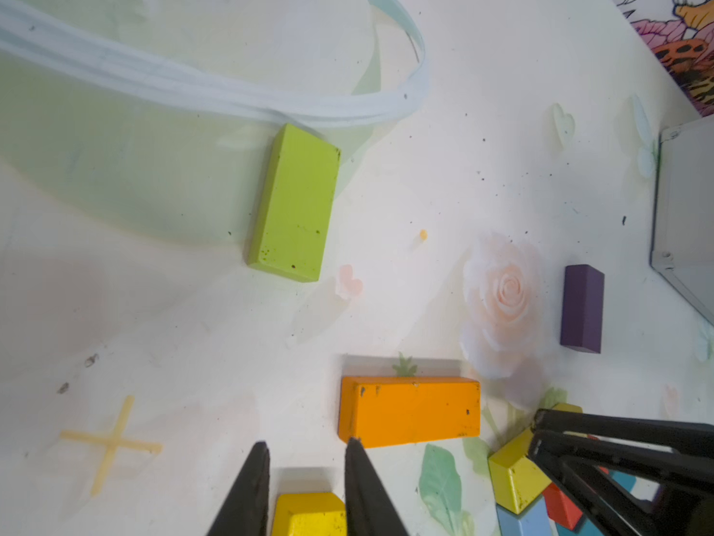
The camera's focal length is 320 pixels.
In the eye-in-hand camera, how far vertically is the yellow block near (x=308, y=529) from the gripper's approach line?
Options: 0.062 m up | 0.062 m down
-> 0.062 m down
am i left of the purple block near (x=582, y=307)
Options: No | Yes
-> Yes
